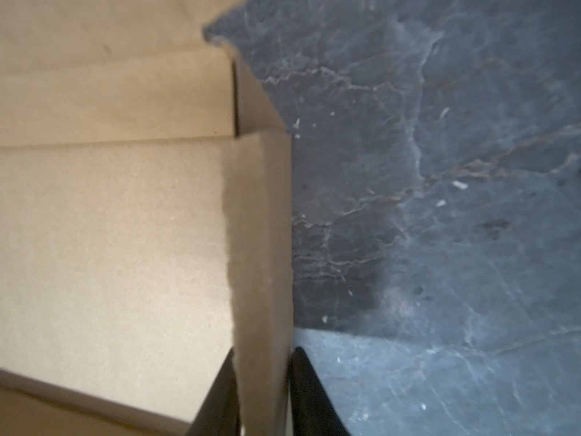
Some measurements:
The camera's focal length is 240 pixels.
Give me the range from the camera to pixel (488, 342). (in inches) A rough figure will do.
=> around 4 in
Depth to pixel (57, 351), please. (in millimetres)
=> around 122 mm
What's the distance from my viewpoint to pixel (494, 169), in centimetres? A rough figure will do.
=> around 8 cm
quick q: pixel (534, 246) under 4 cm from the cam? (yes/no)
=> no
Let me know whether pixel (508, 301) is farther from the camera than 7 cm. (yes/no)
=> yes
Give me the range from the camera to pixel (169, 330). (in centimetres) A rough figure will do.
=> around 11 cm
